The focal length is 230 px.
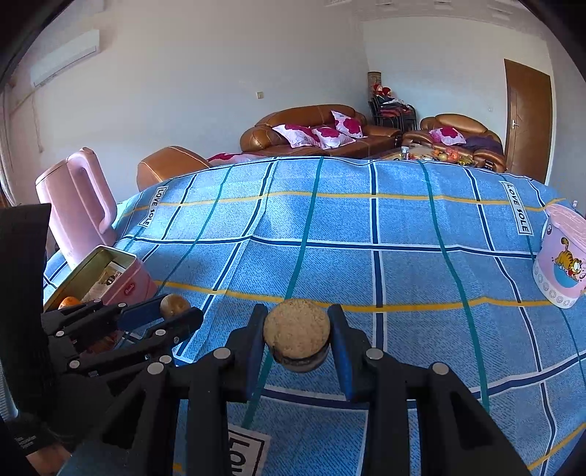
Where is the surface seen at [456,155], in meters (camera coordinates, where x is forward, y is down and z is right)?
(1.342, -0.778, 1.293)

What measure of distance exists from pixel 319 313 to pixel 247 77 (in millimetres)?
2842

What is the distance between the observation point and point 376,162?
297mm

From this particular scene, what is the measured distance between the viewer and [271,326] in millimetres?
102

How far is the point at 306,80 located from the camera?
245.2 cm

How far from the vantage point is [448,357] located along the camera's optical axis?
4.68 inches

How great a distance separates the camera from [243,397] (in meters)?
0.063

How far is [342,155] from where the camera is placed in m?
2.084

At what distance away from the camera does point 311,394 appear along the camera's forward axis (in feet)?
0.412

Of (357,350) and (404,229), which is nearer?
(357,350)

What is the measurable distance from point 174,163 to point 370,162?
3.561 ft

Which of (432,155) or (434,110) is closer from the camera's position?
(432,155)

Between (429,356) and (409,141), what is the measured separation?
130.21 inches

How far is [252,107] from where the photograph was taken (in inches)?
86.82

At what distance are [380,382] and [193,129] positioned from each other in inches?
98.69

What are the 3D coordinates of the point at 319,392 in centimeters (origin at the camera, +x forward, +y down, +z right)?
(12.6, 9.2, 1.5)

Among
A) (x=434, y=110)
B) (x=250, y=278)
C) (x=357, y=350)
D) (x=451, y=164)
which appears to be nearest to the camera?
(x=357, y=350)

